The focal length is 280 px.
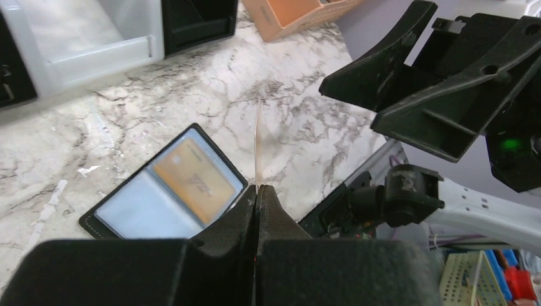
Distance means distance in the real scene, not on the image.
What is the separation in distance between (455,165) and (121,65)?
2.357ft

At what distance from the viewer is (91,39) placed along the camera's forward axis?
280 mm

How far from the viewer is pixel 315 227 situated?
43.8 cm

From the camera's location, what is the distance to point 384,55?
23.1 cm

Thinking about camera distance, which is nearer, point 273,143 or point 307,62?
point 273,143

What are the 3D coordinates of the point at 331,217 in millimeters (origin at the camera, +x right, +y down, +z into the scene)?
(101, 107, 460)

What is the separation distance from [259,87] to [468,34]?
27.9 centimetres

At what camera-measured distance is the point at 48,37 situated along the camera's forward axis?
255mm

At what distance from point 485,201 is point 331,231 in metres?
0.232

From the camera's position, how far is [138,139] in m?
0.288

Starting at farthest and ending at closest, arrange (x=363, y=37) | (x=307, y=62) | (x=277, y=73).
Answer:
1. (x=363, y=37)
2. (x=307, y=62)
3. (x=277, y=73)

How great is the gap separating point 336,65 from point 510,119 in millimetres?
405

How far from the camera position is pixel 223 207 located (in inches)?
12.81

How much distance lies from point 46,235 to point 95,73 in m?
0.140

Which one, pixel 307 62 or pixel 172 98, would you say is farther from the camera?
pixel 307 62

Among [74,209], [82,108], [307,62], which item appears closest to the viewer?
[74,209]

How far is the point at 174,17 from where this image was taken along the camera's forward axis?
1.159 feet

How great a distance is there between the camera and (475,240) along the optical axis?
67.1 cm

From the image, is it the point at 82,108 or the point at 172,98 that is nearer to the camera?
the point at 82,108

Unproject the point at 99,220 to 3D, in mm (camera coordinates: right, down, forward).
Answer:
(-150, 60, 241)

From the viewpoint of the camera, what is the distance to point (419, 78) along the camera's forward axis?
0.236 metres

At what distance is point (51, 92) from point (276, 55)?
34.4 cm

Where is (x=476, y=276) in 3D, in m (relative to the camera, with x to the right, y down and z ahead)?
(0.490, 0.295, 0.645)
